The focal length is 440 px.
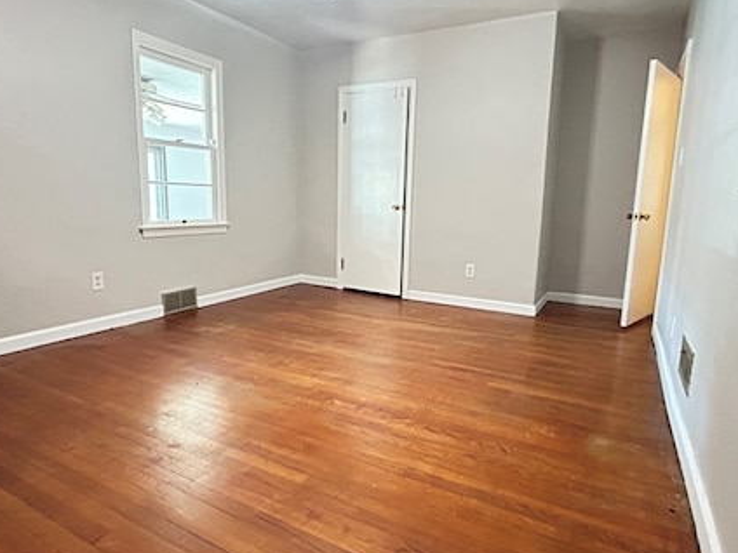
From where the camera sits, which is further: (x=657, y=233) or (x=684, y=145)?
(x=657, y=233)

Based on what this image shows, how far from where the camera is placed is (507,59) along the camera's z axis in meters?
3.75

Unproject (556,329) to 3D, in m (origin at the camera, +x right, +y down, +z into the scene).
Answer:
(1.48, 0.42, 3.54)

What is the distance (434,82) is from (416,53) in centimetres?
34

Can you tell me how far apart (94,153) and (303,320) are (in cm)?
190

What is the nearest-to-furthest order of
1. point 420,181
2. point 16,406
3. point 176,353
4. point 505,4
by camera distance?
1. point 16,406
2. point 176,353
3. point 505,4
4. point 420,181

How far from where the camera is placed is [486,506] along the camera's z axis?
4.77 ft

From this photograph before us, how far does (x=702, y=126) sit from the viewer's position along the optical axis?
2.28 m

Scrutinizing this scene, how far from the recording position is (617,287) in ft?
14.3

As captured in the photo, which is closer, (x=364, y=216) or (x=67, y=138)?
(x=67, y=138)

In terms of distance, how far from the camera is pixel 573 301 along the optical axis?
456cm

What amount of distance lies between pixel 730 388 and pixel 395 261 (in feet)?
11.1

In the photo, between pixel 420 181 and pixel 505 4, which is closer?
pixel 505 4

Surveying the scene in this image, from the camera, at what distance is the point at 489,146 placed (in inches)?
155

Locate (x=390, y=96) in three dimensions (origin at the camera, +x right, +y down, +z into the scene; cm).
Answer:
(21, -176, 431)

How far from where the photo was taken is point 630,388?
2.42 metres

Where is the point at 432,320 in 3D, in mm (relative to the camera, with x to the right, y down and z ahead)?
(530, 369, 3714)

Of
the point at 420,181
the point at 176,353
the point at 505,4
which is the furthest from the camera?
the point at 420,181

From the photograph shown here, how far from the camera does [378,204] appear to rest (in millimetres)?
4543

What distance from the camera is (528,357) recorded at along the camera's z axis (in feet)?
9.41

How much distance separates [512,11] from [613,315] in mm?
2765

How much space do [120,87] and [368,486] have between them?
314 cm

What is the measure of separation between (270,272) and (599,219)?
3.37 m
